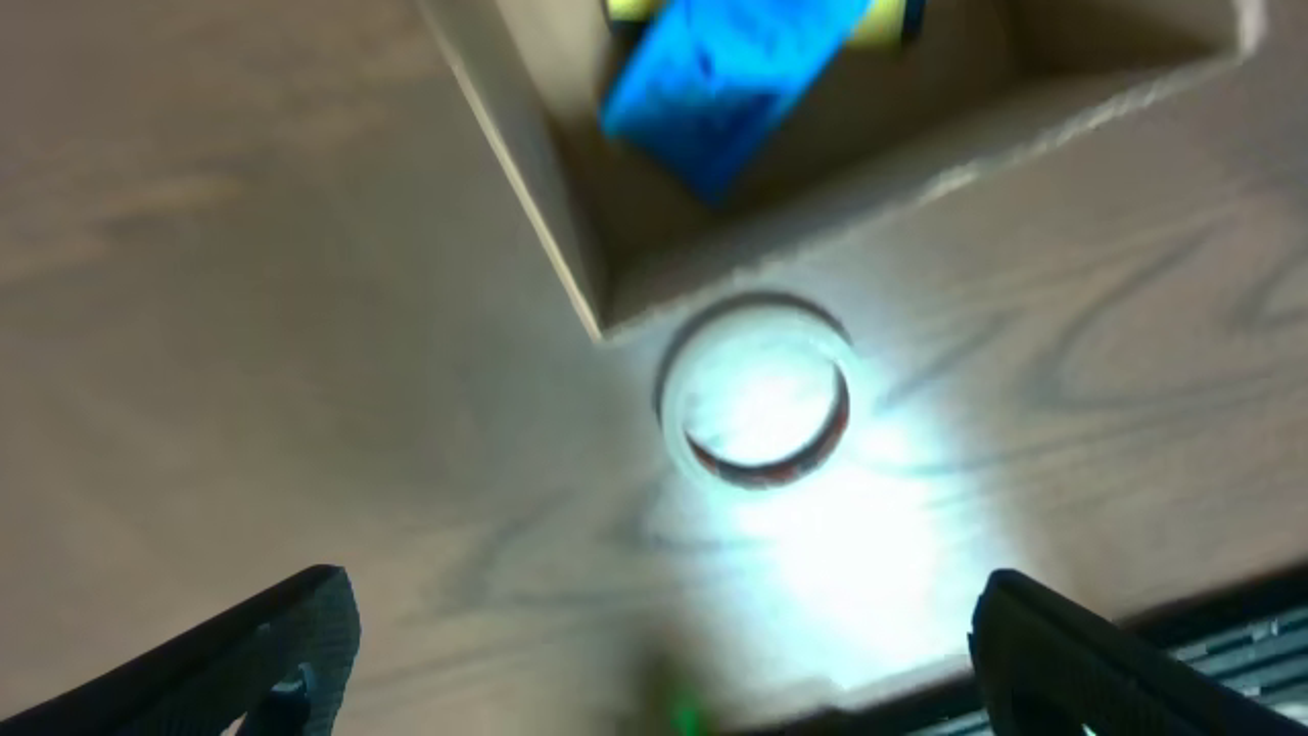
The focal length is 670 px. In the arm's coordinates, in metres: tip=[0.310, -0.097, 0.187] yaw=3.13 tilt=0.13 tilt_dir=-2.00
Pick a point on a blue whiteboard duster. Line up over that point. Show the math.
Blue whiteboard duster: at (732, 54)
Where the gripper would land: (632, 293)
Gap right in the picture ≈ 0.031 m
Gap up in the picture ≈ 0.089 m
Picture right, in the arm's axes = (cos(yaw), sin(yaw)) = (cos(3.13), sin(3.13)) = (-1.000, 0.012)
Picture up, in the arm's axes = (-sin(yaw), cos(yaw)) = (-0.012, -1.000)
Move = gap right × picture right + gap up × picture up = 0.031 × (-1.000, 0.012) + 0.089 × (-0.012, -1.000) = (-0.032, -0.089) m
Target = tip + move = (0.310, -0.097) + (-0.032, -0.089) = (0.278, -0.186) m
Length of the move = √((-0.032)² + (-0.089)²) = 0.095 m
Lined up to begin with (within 0.02 m)? 0.095 ≥ 0.02, so no
